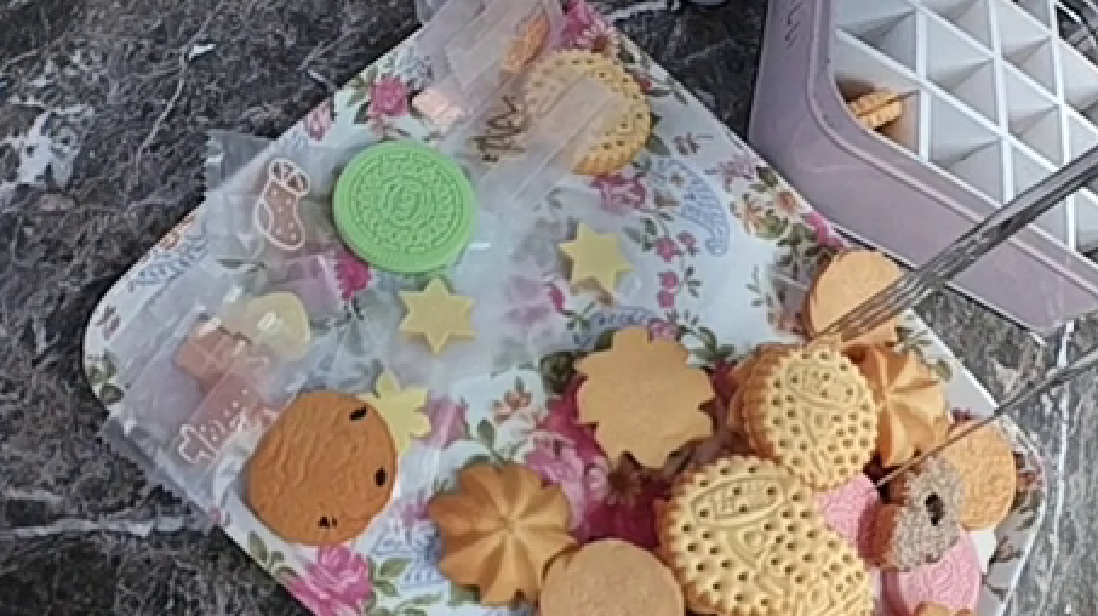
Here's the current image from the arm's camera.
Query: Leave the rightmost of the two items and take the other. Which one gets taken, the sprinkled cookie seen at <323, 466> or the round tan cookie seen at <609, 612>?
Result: the sprinkled cookie
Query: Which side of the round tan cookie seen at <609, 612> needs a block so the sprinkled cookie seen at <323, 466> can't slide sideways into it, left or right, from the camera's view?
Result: left
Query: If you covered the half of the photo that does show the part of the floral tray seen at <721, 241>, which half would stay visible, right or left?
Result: left
